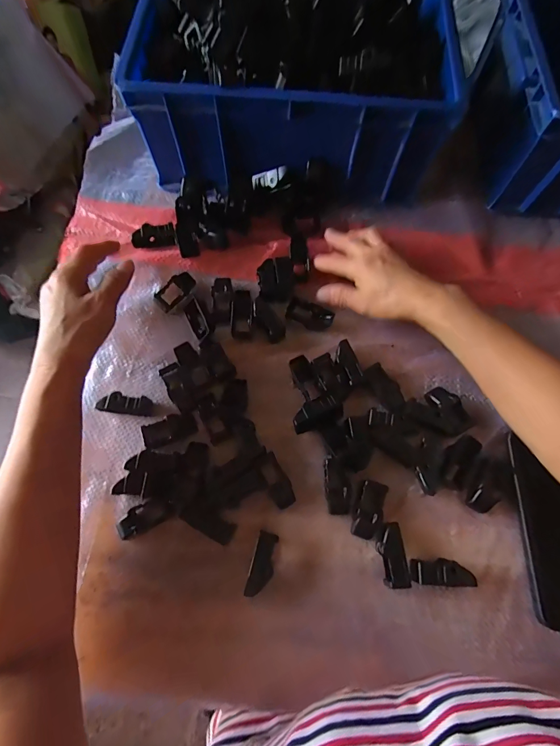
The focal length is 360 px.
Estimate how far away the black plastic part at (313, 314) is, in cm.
39.2
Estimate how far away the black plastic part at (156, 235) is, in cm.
42.2
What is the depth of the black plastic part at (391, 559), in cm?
31.3
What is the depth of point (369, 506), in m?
0.320
